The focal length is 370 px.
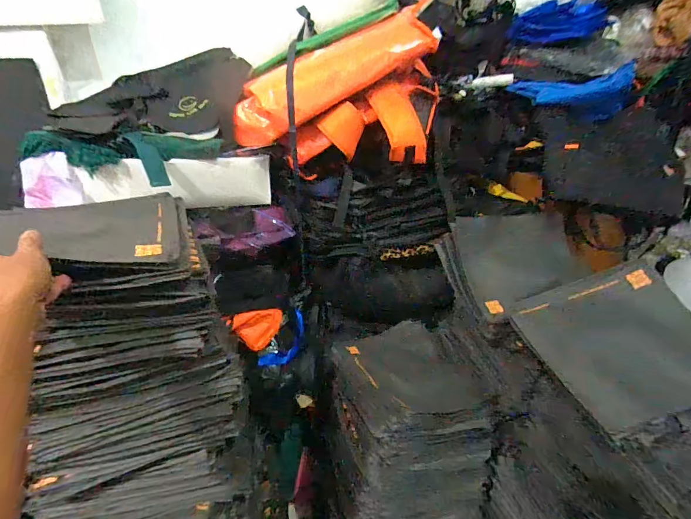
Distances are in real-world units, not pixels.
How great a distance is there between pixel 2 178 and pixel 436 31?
3.885 feet

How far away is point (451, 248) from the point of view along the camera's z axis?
0.94 metres

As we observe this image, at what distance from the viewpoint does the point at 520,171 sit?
1.03 meters

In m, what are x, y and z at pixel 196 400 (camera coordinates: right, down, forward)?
(-0.227, 0.215, 0.570)

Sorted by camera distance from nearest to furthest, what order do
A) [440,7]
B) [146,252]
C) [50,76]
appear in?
[146,252] → [50,76] → [440,7]

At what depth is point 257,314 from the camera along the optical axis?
2.928 feet

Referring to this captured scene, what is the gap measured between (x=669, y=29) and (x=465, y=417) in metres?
1.30

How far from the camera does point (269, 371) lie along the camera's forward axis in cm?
102.0

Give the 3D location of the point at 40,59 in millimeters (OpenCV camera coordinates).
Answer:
(-757, -498, 927)

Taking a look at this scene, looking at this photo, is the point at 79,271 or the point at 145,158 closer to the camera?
the point at 79,271

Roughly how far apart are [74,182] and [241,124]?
35.5 cm

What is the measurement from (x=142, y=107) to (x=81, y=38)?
0.34m

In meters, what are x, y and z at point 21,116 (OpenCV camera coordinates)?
(-0.856, -0.378, 0.988)

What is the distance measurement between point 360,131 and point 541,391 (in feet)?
2.27

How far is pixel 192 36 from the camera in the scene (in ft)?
3.78

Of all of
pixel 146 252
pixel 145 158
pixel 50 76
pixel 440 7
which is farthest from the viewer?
pixel 440 7

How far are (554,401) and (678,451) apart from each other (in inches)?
8.39

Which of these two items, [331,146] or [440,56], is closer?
[331,146]

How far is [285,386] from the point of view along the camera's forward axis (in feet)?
3.43

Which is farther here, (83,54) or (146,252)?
(83,54)

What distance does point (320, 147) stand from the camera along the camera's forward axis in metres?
0.90

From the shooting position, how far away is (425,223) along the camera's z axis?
959mm

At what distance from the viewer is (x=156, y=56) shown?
1134 mm
